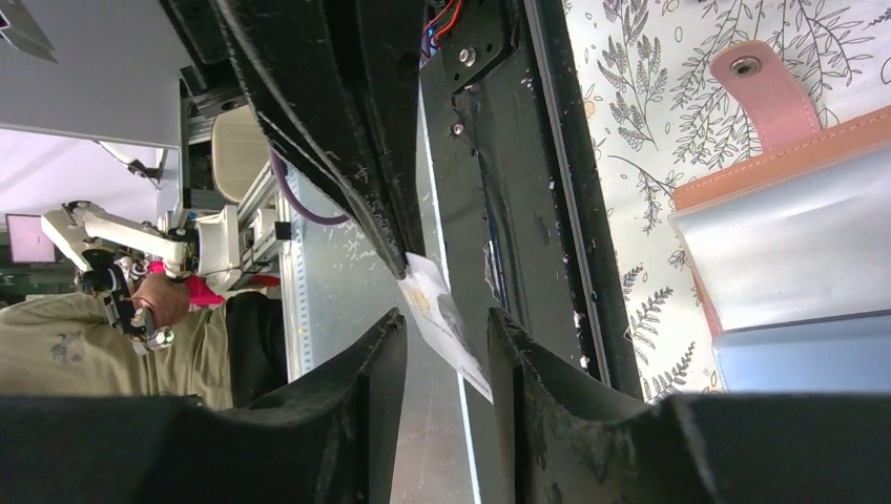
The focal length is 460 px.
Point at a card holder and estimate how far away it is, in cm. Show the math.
Position in the image: (781, 223)
Edge pixels: (774, 149), (836, 316)
Span in pixels = sqrt((836 - 774)^2 + (316 - 149)^2) = 178 px
True span ≈ 7.3 cm
Depth = focal length * true span / span in pixels = 460 * 7.3 / 178 = 18.9 cm
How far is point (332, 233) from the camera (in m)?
0.581
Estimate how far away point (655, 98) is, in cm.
24.1
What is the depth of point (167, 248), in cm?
88.3
